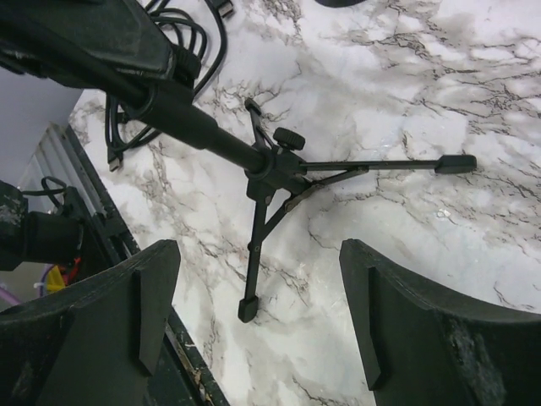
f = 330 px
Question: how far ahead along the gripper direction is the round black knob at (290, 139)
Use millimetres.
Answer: 87

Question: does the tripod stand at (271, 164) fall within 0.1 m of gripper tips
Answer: Yes

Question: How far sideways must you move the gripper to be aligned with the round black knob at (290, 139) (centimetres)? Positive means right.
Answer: 1.8

